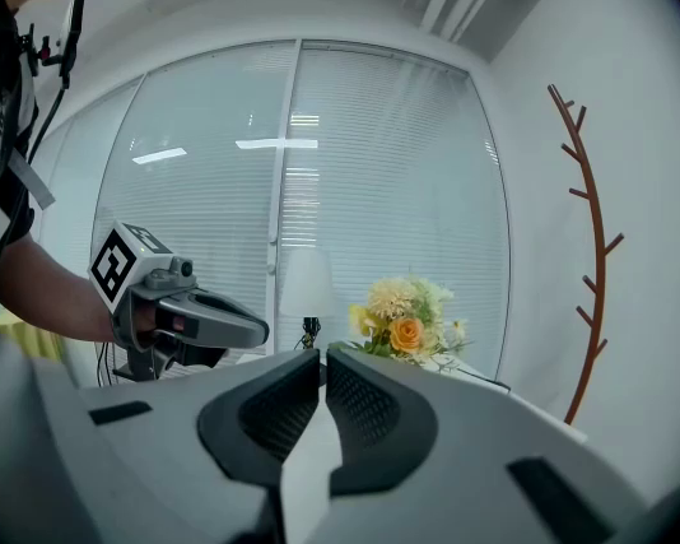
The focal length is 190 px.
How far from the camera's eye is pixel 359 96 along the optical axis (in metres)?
0.640

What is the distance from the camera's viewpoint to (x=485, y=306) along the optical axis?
748 mm

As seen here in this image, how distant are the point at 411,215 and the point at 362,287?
322 mm

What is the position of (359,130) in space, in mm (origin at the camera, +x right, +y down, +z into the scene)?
(88, -546, 641)

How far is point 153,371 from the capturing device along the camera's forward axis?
0.134 m

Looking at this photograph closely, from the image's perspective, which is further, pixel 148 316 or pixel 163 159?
pixel 163 159

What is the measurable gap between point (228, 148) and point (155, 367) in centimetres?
73.3

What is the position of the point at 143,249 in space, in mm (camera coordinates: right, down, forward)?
(-188, -19, 130)

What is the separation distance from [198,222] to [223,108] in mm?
503

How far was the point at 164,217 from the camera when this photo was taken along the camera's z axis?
52.6cm

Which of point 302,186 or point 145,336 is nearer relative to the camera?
point 145,336

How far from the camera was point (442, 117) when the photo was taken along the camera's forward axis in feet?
2.332

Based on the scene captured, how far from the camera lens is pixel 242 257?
1.883ft

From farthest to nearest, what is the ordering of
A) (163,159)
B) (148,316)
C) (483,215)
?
(483,215) → (163,159) → (148,316)

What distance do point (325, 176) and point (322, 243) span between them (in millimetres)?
241

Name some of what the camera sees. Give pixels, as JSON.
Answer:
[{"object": "flowers", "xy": [409, 325]}, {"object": "brown branch-shaped coat stand", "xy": [601, 260]}]

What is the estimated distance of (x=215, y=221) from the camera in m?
0.558

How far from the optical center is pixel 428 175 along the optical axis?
69.4 cm
